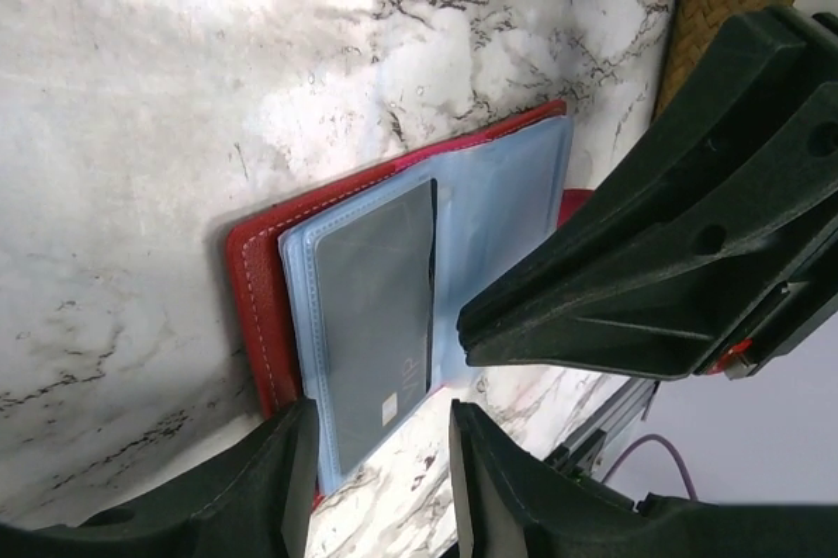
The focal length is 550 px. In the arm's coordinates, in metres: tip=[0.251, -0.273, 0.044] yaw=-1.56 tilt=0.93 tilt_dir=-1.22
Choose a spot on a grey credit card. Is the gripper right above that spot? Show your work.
Grey credit card: at (373, 263)
Going straight down, the gripper lands at: (333, 386)
Gap right in the image ~ 0.019 m
Gap up in the image ~ 0.033 m
Image right, in the arm's axes = (cos(yaw), sin(yaw)) = (cos(-1.56), sin(-1.56)) = (0.011, -1.000)
Image up, in the arm's axes = (-sin(yaw), cos(yaw)) = (1.000, 0.011)
Move = gap right * image right + gap up * image up = 0.019 * (0.011, -1.000) + 0.033 * (1.000, 0.011) = (0.033, -0.019) m
Target = tip + move = (0.251, -0.273) + (0.033, -0.019) = (0.284, -0.292) m
Distance to move = sqrt(0.033**2 + (-0.019)**2) = 0.038 m
Lined up (within 0.02 m)? 0.038 >= 0.02, so no
